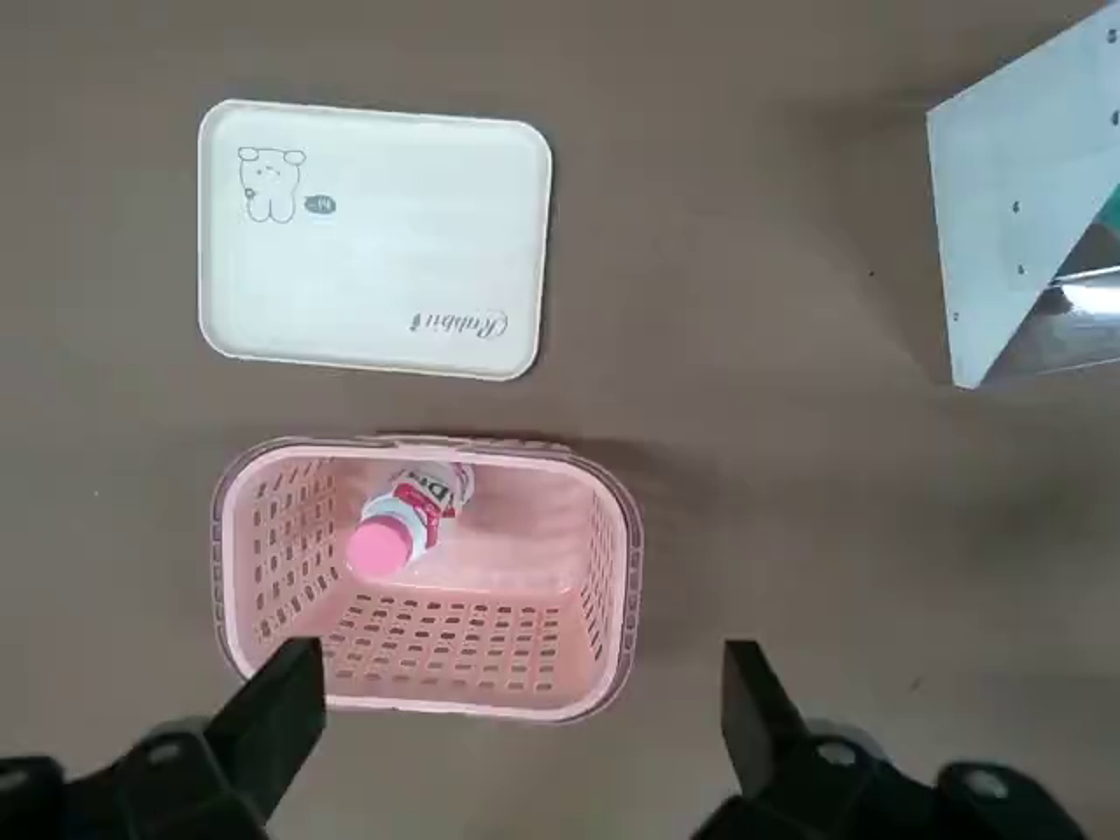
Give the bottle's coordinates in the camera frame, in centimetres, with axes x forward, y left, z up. (44.0, 10.7, -6.5)
